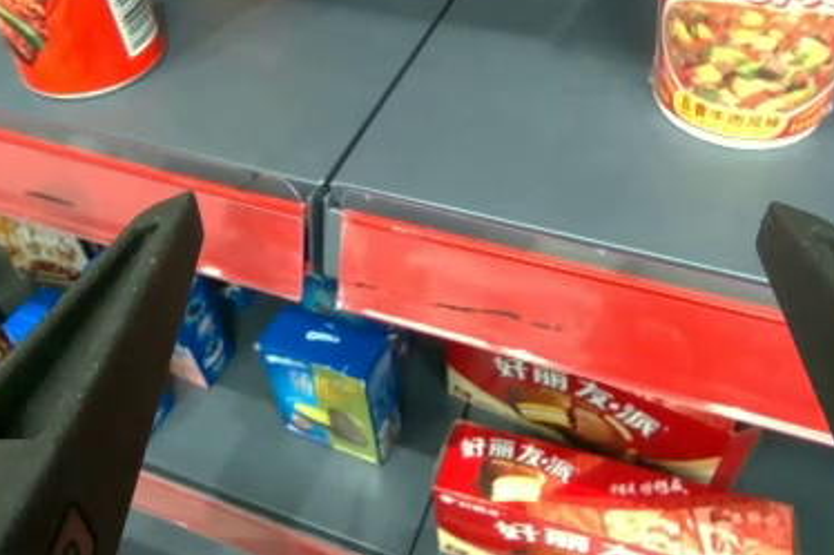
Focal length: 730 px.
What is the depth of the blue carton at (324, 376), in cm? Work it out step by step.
Real size ≈ 13.4 cm
Opposite edges: (259, 355), (401, 402)
Size in pixels = sqrt((401 - 259)^2 + (402 - 355)^2) = 150 px
Depth = focal length * real size / size in pixels = 730 * 13.4 / 150 = 65.2 cm
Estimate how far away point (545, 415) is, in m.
0.649
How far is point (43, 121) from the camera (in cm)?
32.7
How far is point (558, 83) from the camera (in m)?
0.325
